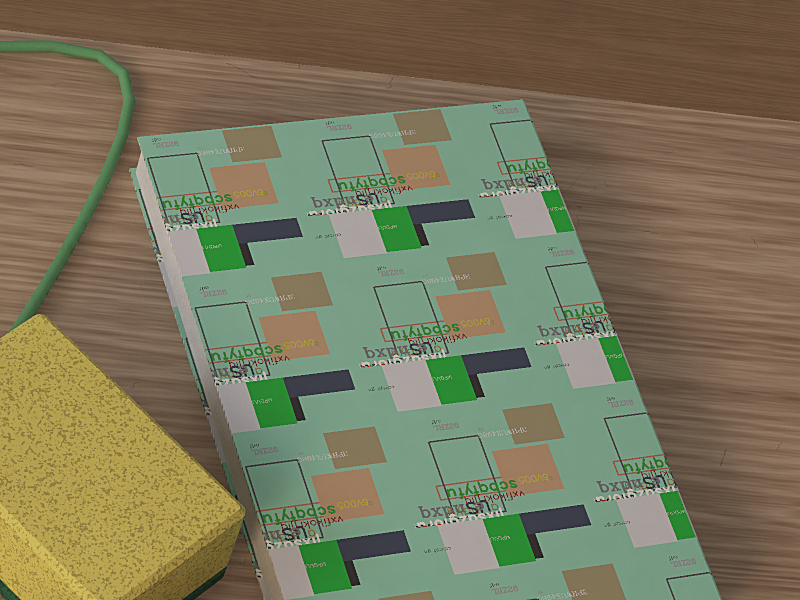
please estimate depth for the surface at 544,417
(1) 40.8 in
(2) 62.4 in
1
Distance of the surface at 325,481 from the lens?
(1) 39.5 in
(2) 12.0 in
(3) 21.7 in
1
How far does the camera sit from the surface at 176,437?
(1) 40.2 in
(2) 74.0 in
1
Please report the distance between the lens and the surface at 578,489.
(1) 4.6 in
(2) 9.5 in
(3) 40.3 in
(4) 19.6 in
3
